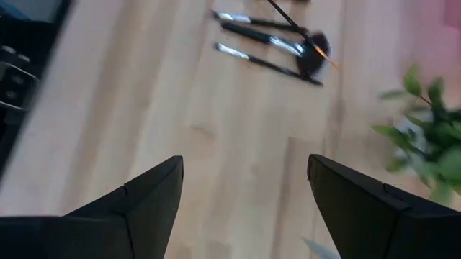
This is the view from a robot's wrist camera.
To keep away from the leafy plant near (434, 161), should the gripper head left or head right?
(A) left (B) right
A
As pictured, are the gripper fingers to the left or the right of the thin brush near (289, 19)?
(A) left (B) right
A
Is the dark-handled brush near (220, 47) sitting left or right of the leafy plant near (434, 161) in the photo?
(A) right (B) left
B
